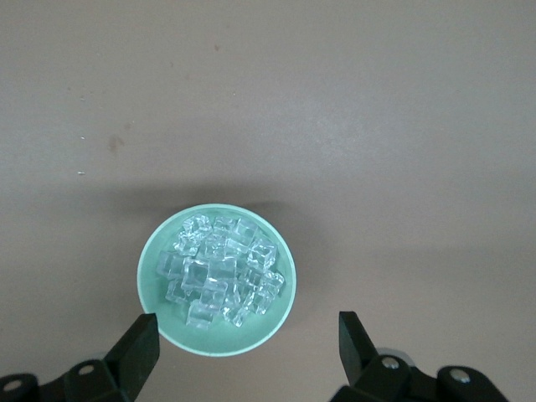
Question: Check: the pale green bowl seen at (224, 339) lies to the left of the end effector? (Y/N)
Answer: Y

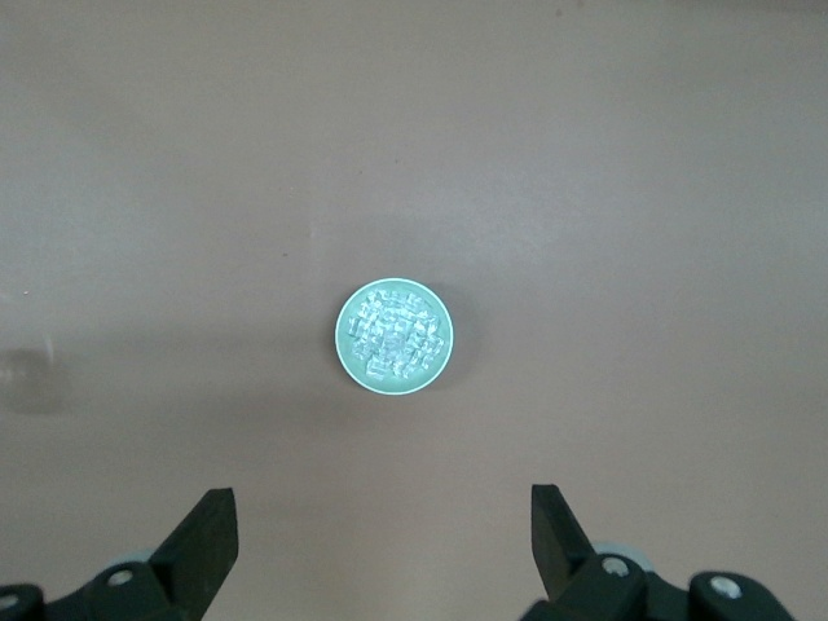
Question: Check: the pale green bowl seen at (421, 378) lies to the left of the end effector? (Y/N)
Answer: N

